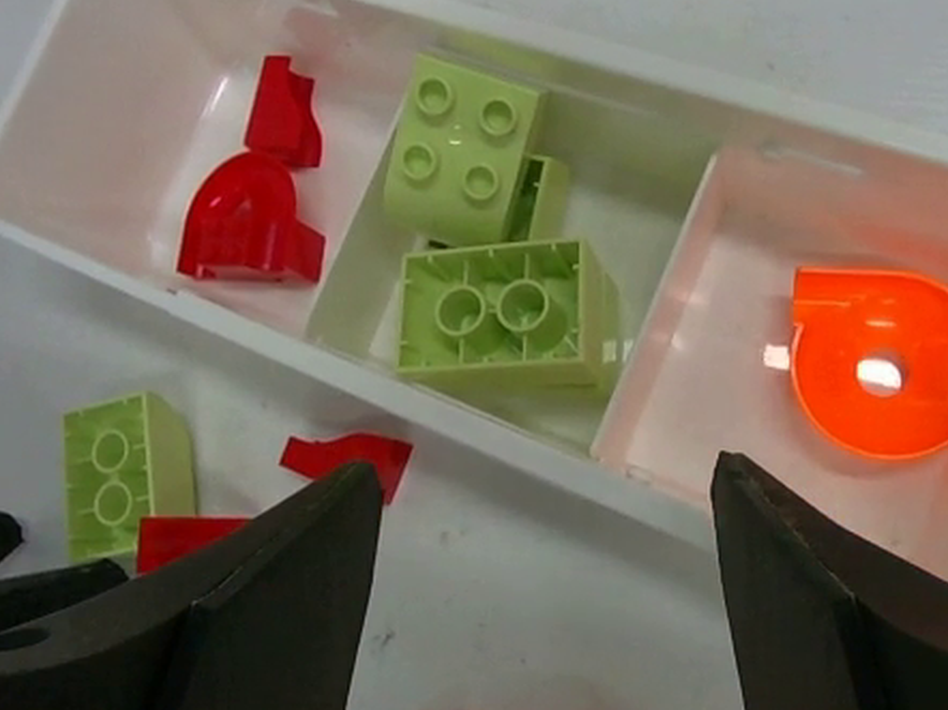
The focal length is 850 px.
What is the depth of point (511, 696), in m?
0.24
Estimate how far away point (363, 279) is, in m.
0.24
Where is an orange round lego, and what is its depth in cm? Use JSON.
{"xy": [893, 361], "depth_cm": 21.6}
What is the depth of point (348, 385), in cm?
19.6
